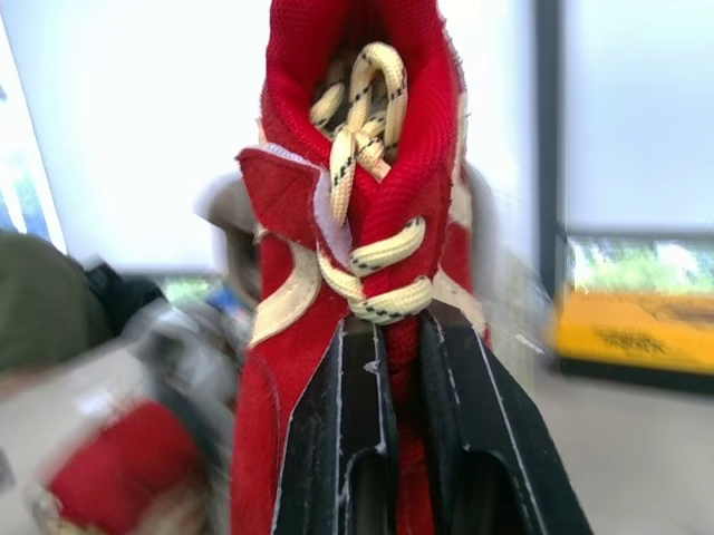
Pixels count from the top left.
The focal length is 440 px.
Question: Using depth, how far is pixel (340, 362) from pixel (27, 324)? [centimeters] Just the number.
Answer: 97.6

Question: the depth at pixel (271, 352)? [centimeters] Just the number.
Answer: 10.6

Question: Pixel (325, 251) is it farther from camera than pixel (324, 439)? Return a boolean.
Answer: true

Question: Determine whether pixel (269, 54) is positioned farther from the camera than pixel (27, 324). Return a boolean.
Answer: false

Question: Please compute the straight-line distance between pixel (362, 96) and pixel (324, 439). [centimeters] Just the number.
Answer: 6.9

